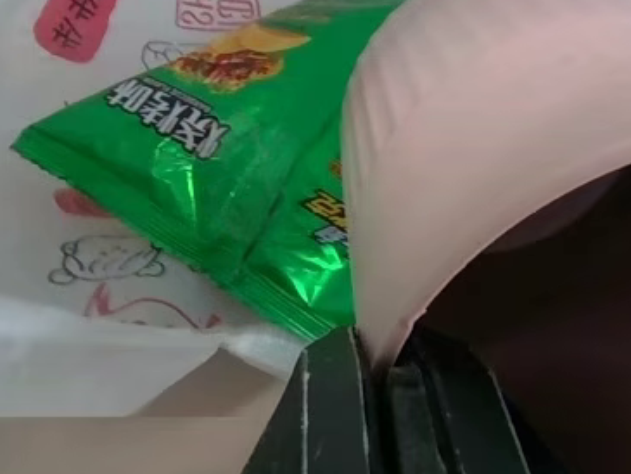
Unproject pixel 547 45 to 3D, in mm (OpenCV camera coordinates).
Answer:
(30, -24, 90)

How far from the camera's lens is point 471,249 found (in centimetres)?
6.7

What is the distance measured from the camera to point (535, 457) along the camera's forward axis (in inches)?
2.44

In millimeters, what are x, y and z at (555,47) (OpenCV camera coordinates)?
(31, -24, 90)

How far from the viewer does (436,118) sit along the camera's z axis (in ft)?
0.30

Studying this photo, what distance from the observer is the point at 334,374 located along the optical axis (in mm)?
73

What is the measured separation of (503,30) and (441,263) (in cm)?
4.6

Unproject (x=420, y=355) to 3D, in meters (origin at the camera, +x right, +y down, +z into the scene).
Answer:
(0.012, 0.013, 0.075)

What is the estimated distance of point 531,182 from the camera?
6.8 centimetres

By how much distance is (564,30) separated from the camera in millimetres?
92

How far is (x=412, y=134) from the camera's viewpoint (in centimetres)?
9.4

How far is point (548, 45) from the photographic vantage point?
0.09m

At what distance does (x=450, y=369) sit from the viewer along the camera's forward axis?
0.07 metres
